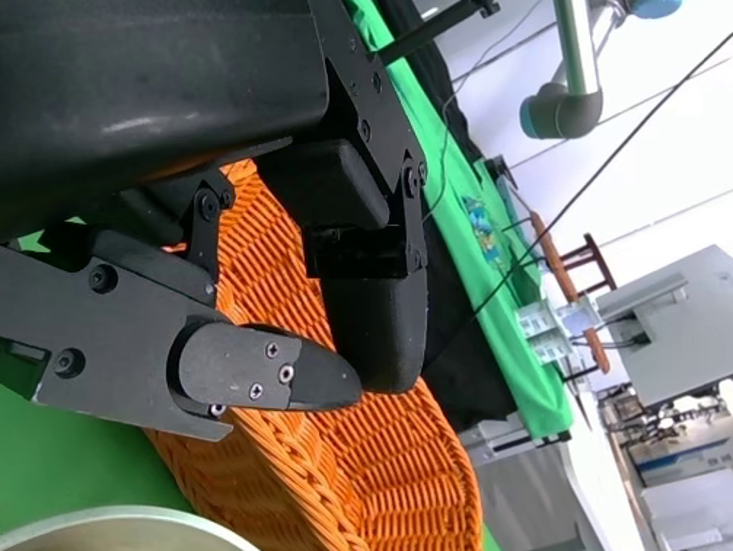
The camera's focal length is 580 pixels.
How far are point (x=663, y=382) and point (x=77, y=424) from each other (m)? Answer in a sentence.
I'd say 1.25m.

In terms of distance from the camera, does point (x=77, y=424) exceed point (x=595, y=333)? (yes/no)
No.

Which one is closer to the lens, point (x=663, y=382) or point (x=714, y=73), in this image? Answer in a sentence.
Point (x=663, y=382) is closest.

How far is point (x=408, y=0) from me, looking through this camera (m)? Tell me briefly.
Close to 1.23m.

